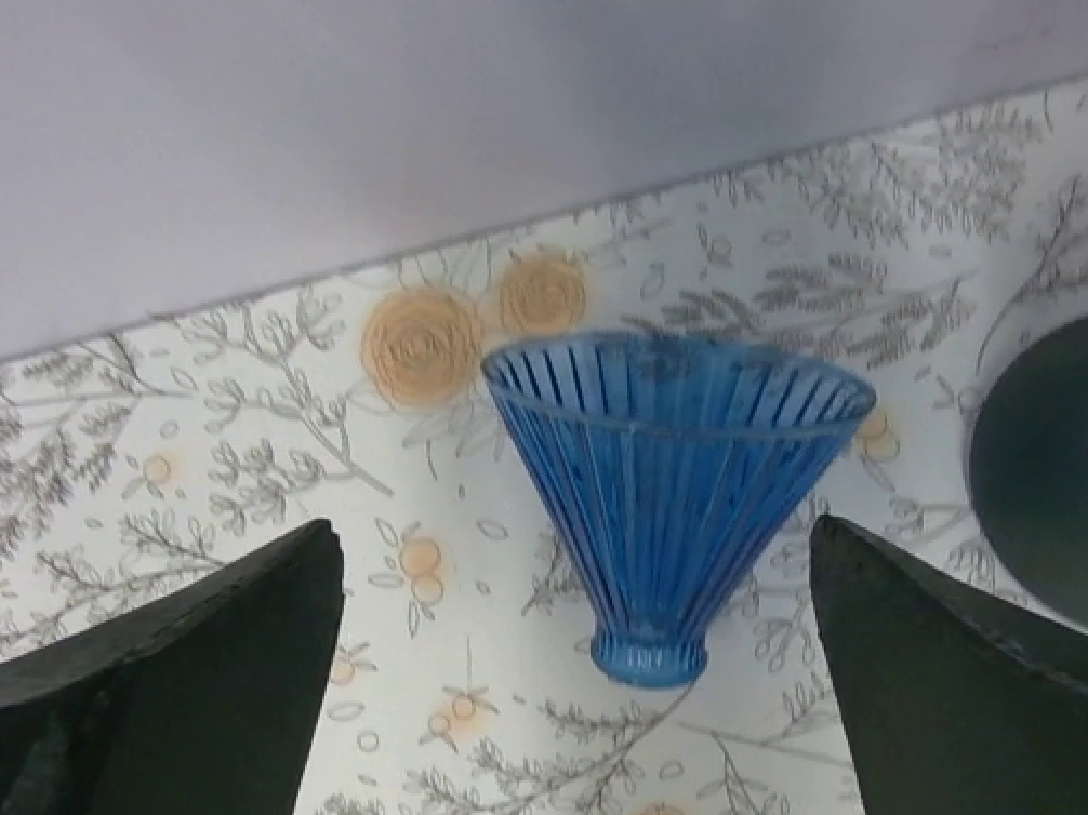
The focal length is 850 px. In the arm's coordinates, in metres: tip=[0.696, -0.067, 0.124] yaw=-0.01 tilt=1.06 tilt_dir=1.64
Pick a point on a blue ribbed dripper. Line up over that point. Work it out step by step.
Blue ribbed dripper: pixel (671, 489)
Where the gripper would land: (606, 554)
Error right in the picture ≈ 0.016 m
Error up in the picture ≈ 0.013 m
Picture right, in the arm's axes = (cos(yaw), sin(yaw)) = (cos(-0.01), sin(-0.01)) = (1.000, -0.010)
Picture up, in the arm's axes = (-sin(yaw), cos(yaw)) = (0.010, 1.000)
Move = error right · picture right + error up · picture up = 0.016 · (1.000, -0.010) + 0.013 · (0.010, 1.000) = (0.016, 0.013) m
Goal = tip + move = (0.696, -0.067) + (0.016, 0.013) = (0.712, -0.054) m
Distance to move = √(0.016² + 0.013²) = 0.021 m
Lined up to begin with (within 0.02 m)? 0.021 ≥ 0.02, so no
